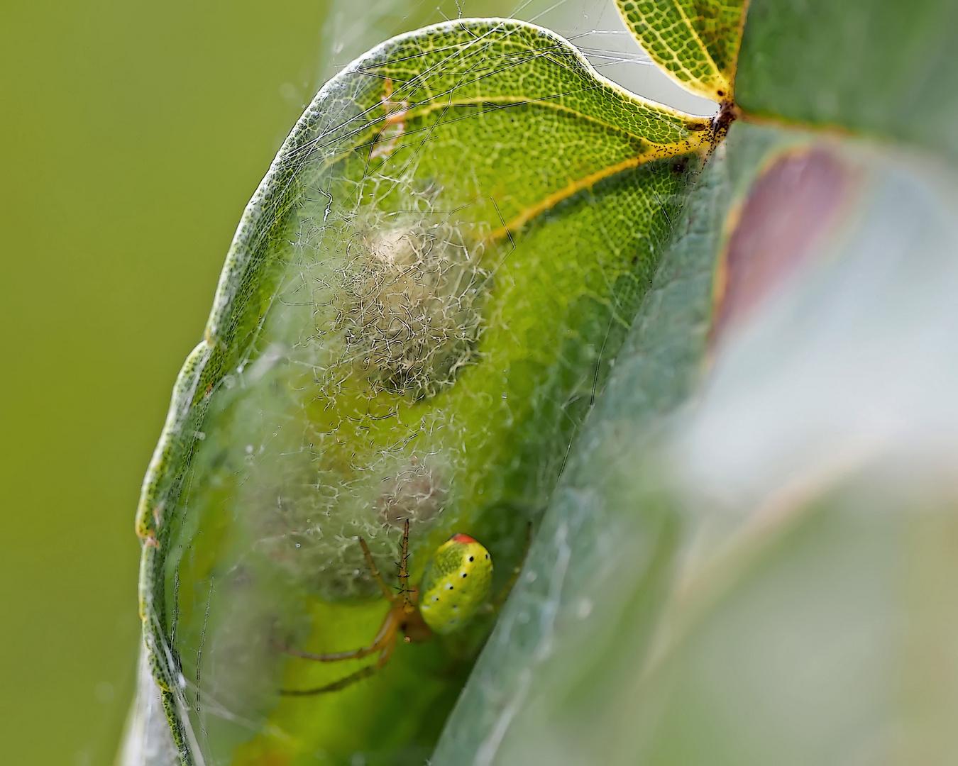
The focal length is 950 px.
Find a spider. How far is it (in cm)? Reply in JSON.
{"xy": [418, 605], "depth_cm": 4.6}
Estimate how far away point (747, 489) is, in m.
0.038
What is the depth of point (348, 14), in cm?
5.3
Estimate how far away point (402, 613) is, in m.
0.046
